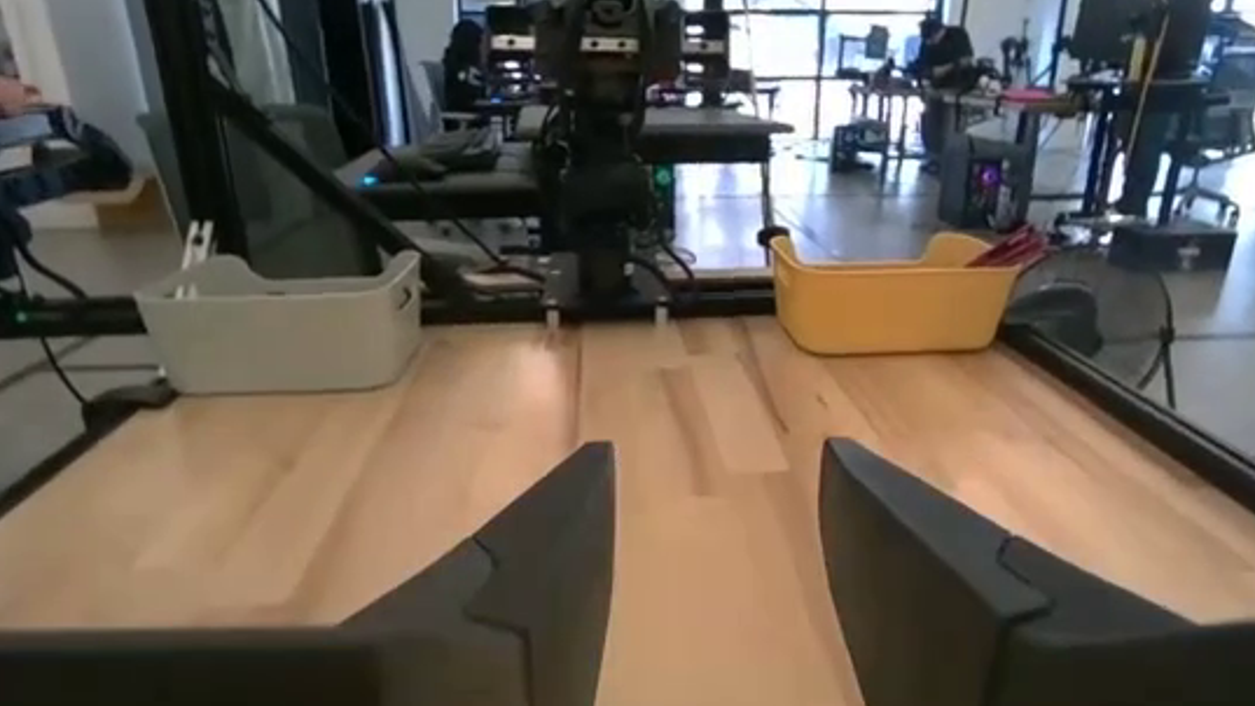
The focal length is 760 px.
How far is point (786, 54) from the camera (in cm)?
479.3
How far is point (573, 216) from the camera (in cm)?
71.6
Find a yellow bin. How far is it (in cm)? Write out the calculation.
Position in the image: (875, 305)
Edge pixels: (777, 295), (1011, 291)
Size in pixels = sqrt((1011 - 777)^2 + (295 - 291)^2) = 234 px
Real size ≈ 19.5 cm
Depth = focal length * real size / size in pixels = 760 * 19.5 / 234 = 63.3 cm
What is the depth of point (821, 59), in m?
4.77
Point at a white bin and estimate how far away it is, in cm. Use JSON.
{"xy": [255, 335], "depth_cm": 56.6}
